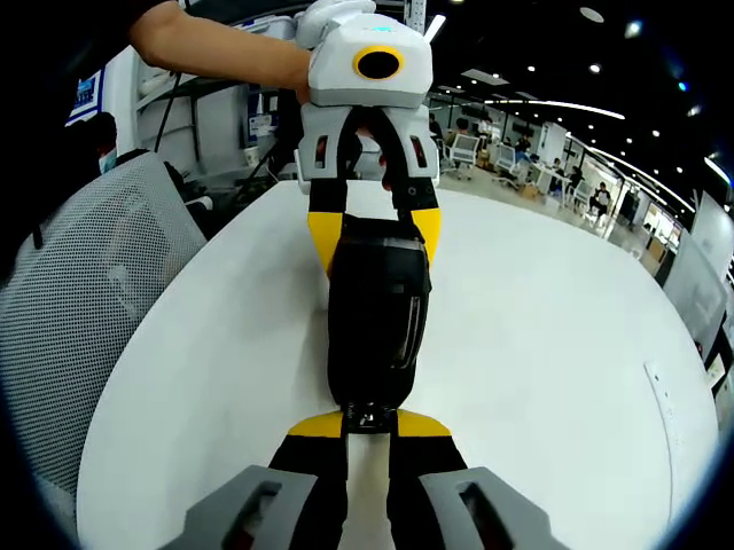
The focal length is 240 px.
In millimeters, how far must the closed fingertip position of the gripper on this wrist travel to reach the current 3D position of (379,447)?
27

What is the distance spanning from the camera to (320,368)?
153 millimetres

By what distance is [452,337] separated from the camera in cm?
18.1

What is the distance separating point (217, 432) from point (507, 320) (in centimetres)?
24.4

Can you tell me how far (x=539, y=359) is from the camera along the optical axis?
0.165m

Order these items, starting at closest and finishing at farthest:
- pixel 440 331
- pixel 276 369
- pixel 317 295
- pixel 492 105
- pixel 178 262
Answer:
1. pixel 276 369
2. pixel 440 331
3. pixel 317 295
4. pixel 178 262
5. pixel 492 105

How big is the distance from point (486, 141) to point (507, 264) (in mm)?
5441

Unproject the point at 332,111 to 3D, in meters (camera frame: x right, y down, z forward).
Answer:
(-0.026, -0.124, 0.131)

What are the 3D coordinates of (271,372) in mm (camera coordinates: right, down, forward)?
(-66, 53, 146)

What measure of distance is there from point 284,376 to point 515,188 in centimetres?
490.9

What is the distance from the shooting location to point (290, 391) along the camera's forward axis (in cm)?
13.8

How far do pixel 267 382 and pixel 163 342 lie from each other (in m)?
0.110

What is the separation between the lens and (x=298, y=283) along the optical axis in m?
0.218

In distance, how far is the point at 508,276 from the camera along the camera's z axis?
9.97 inches

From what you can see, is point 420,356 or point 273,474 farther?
point 420,356

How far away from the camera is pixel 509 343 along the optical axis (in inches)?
7.00

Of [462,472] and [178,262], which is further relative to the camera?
[178,262]

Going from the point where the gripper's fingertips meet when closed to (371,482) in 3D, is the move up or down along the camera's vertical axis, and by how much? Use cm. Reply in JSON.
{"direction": "down", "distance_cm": 3.9}

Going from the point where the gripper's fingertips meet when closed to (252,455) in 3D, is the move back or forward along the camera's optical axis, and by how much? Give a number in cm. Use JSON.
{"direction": "back", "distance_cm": 2.3}

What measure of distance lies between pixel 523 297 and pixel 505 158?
16.531 ft

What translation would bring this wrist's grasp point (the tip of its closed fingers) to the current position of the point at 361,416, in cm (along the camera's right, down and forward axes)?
(-0.9, 0.4, -0.8)

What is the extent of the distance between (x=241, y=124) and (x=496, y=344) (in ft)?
9.297

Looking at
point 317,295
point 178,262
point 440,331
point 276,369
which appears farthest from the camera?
point 178,262

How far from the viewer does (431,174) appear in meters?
0.144

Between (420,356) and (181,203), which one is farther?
(181,203)

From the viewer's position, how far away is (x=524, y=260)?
0.950ft

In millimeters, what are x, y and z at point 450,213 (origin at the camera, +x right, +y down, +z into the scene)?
(137, -136, 385)
